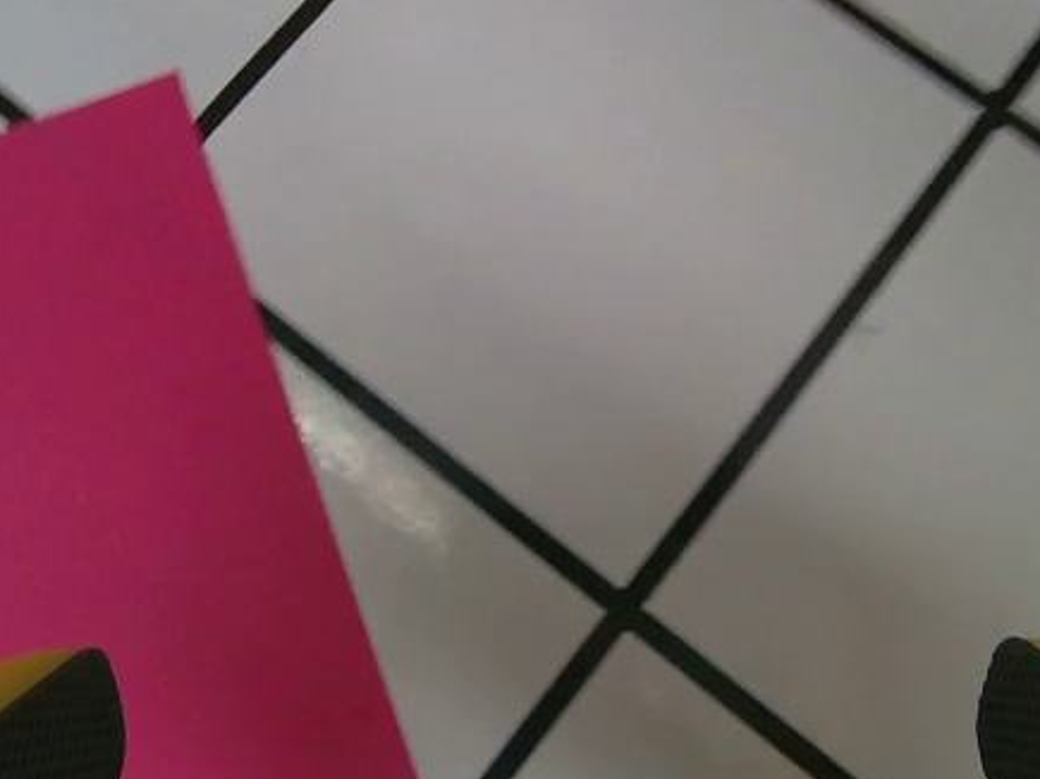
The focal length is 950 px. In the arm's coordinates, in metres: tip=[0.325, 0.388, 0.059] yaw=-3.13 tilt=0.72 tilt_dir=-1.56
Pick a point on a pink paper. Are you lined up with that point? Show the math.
Pink paper: pixel (34, 445)
Going straight down, the gripper lands at: (551, 662)
Offset right in the image ≈ -0.078 m
Offset up in the image ≈ 0.033 m
Image right, in the arm's axes = (cos(yaw), sin(yaw)) = (cos(-3.13), sin(-3.13)) = (-1.000, -0.012)
Image up, in the arm's axes = (-sin(yaw), cos(yaw)) = (0.012, -1.000)
Move = offset right × image right + offset up × image up = -0.078 × (-1.000, -0.012) + 0.033 × (0.012, -1.000) = (0.078, -0.032) m
New position = tip + move = (0.325, 0.388) + (0.078, -0.032) = (0.403, 0.356) m
Length of the move = √(0.078² + (-0.032)²) = 0.084 m
Lined up (within 0.02 m)? 0.084 ≥ 0.02, so no
